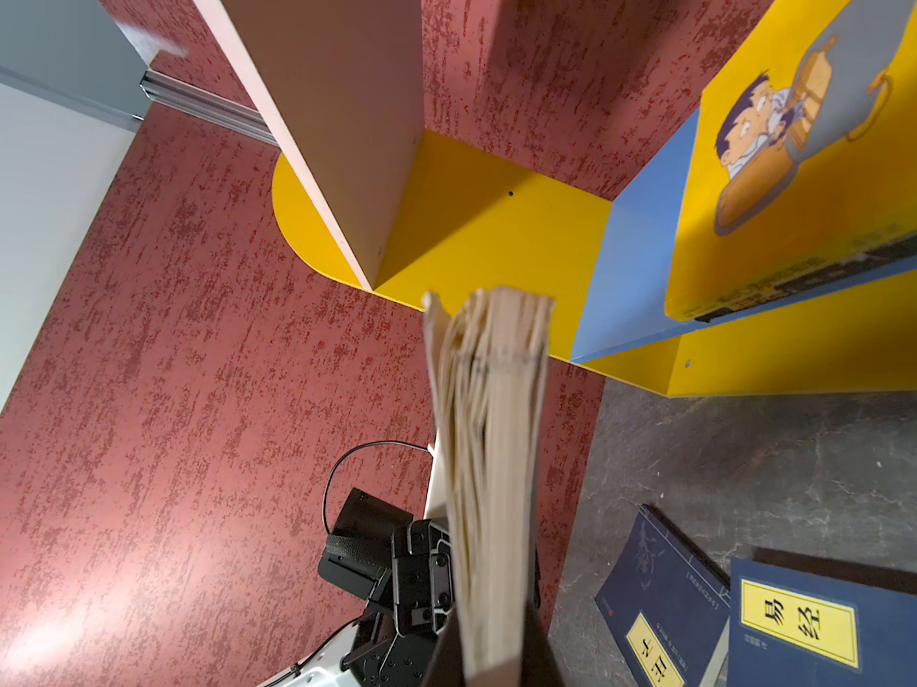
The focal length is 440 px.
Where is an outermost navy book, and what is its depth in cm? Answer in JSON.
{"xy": [880, 684], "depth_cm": 23.8}
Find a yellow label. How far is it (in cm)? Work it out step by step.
Location: (815, 624)
Edge pixels: (740, 595), (856, 639)
Span in the image = √((856 − 740)² + (639 − 595)²) = 124 px
Real span ≈ 8.4 cm
Depth = focal length × real span / span in the image = 440 × 8.4 / 124 = 29.8 cm
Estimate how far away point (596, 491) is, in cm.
69.7
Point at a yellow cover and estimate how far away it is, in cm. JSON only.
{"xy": [885, 112], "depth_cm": 14.5}
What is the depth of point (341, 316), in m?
0.792
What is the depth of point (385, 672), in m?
0.345
